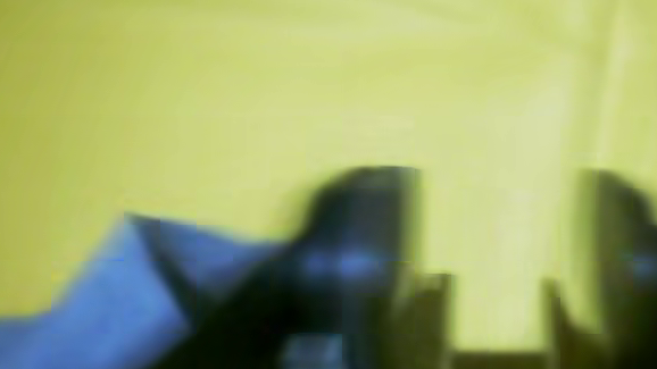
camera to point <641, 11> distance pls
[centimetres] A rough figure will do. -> Approximately 29 centimetres
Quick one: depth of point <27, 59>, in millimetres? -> Approximately 263 millimetres
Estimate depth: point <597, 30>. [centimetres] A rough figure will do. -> Approximately 28 centimetres
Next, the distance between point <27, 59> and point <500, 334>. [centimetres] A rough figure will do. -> Approximately 20 centimetres
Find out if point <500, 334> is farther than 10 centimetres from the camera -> Yes
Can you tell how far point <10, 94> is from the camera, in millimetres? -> Approximately 258 millimetres
